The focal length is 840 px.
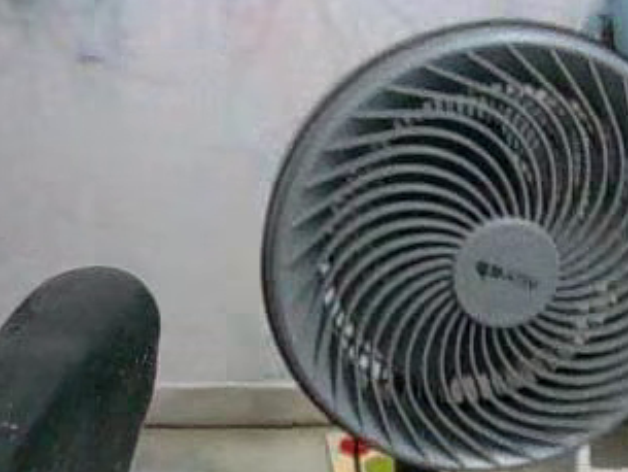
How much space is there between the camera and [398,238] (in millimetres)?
451

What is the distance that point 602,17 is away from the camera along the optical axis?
1.108 meters

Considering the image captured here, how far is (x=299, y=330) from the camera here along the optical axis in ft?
1.499

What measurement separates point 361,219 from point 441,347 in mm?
88

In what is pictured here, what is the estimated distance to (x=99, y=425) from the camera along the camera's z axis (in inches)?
3.19

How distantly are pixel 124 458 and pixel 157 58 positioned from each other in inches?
44.12

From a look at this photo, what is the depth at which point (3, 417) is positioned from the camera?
0.067 m

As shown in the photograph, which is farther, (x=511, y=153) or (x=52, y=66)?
(x=52, y=66)

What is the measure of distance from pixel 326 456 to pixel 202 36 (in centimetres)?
64.3

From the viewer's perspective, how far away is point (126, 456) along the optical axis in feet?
0.307

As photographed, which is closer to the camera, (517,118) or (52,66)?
(517,118)

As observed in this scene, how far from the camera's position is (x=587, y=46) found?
1.433 ft

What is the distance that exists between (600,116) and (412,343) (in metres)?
0.162

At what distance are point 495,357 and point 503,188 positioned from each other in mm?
98

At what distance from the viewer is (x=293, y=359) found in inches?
18.17

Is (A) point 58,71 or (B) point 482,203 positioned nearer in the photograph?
(B) point 482,203

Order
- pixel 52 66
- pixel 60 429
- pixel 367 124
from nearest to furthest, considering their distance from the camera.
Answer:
pixel 60 429 < pixel 367 124 < pixel 52 66

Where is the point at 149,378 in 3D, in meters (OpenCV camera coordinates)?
(-0.019, 0.017, 0.099)

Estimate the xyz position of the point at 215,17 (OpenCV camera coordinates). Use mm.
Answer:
(-132, -290, 1148)

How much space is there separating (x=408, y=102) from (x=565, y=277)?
133mm

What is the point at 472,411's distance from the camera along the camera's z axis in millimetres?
486

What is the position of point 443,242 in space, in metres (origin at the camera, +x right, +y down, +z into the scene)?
(0.070, 0.004, 0.454)

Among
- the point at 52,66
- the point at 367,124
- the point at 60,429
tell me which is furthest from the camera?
the point at 52,66
